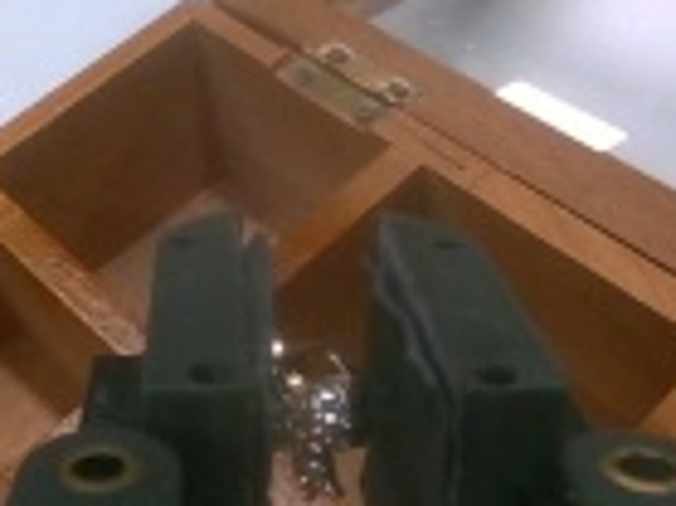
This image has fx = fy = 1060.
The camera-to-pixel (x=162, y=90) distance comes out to 22.2 cm.
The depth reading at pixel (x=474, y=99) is 20.4 cm.
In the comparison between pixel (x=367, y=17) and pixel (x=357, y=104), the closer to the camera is pixel (x=357, y=104).
